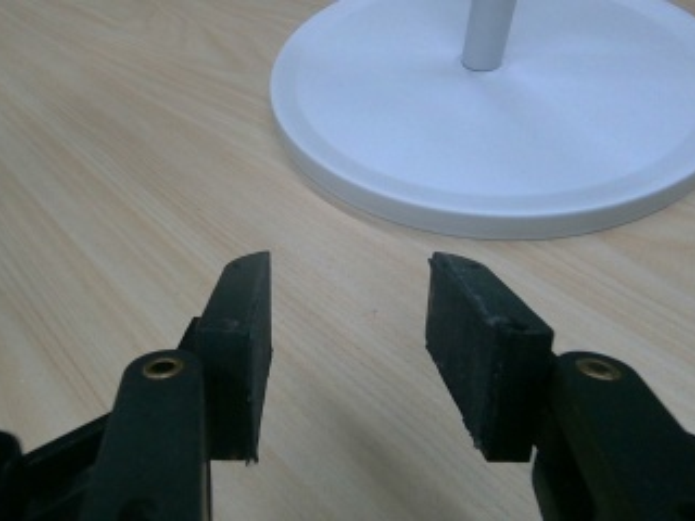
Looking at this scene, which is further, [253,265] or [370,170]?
[370,170]

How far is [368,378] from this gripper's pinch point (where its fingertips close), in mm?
48

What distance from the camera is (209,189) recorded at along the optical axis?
0.207 meters

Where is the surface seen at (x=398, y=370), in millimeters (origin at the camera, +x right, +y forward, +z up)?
(16, 151, -35)

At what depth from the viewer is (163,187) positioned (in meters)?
0.209

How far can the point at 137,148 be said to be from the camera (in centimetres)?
22.9

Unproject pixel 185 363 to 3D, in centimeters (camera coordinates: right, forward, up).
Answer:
(-2.4, 6.8, -1.5)

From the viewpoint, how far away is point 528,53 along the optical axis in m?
0.238

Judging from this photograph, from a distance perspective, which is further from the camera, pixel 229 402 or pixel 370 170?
pixel 370 170

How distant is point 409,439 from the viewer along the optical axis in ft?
0.451

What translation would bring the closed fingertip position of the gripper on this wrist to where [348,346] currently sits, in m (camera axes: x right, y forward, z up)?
(0.000, 0.044, -0.022)

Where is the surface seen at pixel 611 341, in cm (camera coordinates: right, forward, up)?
(8.2, 15.3, -2.5)

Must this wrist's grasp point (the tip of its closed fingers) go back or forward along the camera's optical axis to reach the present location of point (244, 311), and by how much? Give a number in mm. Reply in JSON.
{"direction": "back", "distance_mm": 37}

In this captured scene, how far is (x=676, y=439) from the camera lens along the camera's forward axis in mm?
58

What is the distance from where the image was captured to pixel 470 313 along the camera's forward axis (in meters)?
0.082

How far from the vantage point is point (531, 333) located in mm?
72

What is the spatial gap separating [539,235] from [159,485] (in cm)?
16.0

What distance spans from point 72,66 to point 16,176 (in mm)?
106

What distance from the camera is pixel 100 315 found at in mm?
169

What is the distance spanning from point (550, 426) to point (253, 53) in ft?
0.879

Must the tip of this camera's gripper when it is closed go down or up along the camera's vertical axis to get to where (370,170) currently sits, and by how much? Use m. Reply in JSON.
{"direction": "up", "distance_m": 0.043}

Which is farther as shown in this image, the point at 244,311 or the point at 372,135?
the point at 372,135

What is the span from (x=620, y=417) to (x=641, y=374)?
0.334 ft

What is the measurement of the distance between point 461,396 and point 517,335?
0.020 meters

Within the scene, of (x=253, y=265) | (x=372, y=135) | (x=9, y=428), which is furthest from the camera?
(x=372, y=135)

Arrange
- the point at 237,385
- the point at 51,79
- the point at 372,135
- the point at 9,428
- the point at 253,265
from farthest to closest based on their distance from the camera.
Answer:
the point at 51,79, the point at 372,135, the point at 9,428, the point at 253,265, the point at 237,385

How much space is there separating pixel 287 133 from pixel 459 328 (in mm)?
148
